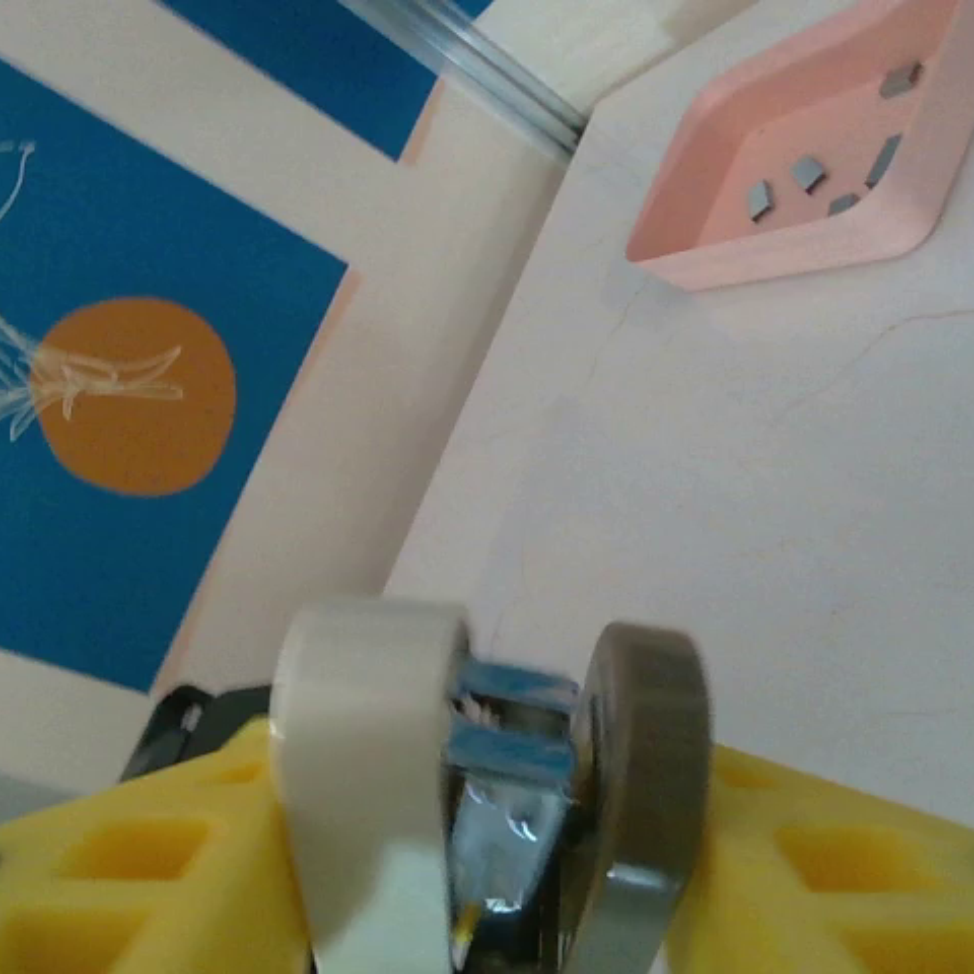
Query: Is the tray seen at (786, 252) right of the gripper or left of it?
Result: right
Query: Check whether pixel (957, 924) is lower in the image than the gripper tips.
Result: yes
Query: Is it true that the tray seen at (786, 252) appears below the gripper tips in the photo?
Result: no
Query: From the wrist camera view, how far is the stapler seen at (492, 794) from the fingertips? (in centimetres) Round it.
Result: roughly 2 cm
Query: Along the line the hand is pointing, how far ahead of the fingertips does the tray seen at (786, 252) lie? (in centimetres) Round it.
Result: roughly 32 cm
